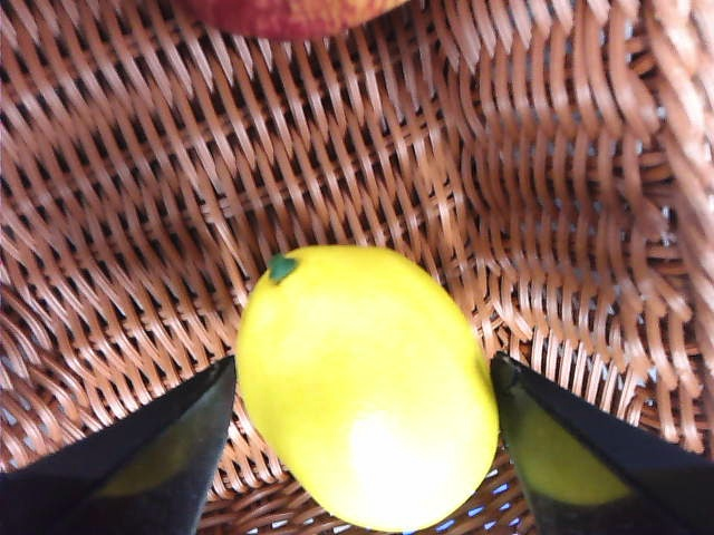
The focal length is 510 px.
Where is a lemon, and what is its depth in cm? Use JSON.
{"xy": [365, 381], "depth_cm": 10.8}
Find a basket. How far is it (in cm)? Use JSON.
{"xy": [519, 144], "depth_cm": 13.0}
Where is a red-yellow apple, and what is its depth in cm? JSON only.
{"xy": [276, 19], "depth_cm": 8.6}
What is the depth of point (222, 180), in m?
0.144
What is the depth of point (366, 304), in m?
0.109
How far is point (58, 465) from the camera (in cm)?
7.8
